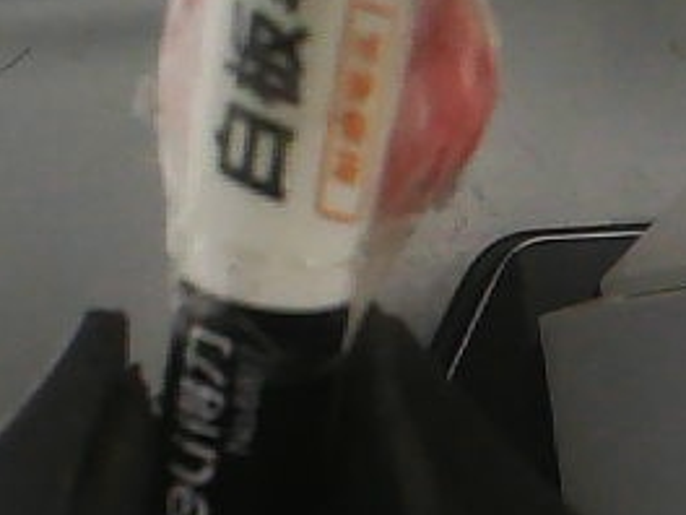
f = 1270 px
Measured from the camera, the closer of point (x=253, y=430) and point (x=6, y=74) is point (x=253, y=430).
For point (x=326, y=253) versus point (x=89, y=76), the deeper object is point (x=89, y=76).
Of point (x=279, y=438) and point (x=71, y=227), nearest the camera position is point (x=279, y=438).
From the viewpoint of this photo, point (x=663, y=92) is 1195mm away.
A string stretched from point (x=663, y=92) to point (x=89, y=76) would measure 531mm.
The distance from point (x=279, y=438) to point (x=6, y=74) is 1104mm.
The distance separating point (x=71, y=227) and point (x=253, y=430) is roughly 1042mm.
